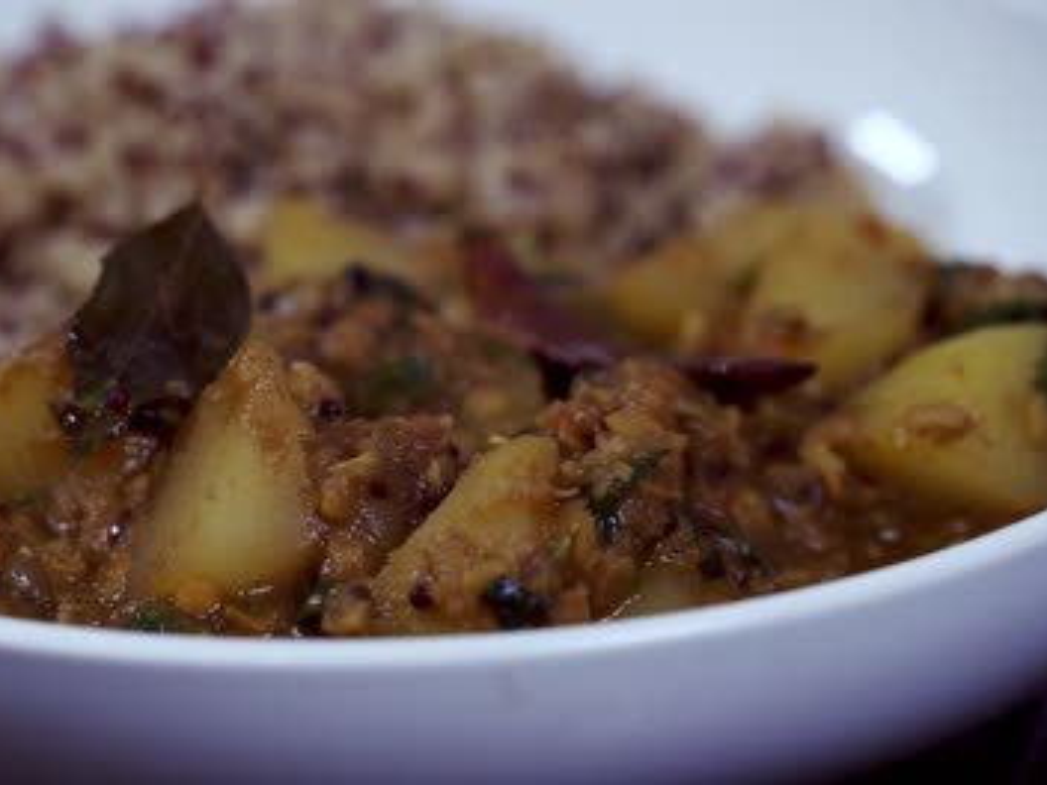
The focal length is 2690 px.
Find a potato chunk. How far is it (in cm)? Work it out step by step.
Position in the image: (230, 489)
Edges: (197, 590), (275, 352)
Span in pixels = √((275 - 197)² + (590 - 352)²) = 250 px
True span ≈ 3.3 cm
Distance from the camera = focal length × true span / span in pixels = 2690 × 3.3 / 250 = 35.5 cm
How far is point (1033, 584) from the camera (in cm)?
34.1
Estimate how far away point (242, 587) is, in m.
0.357
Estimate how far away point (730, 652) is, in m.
0.323
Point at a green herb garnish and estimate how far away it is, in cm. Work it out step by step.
Position in the image: (153, 328)
Edges: (81, 450), (212, 224)
Span in pixels = √((212 - 81)² + (450 - 224)²) = 261 px
True span ≈ 3.7 cm
Distance from the camera = focal length × true span / span in pixels = 2690 × 3.7 / 261 = 38.1 cm
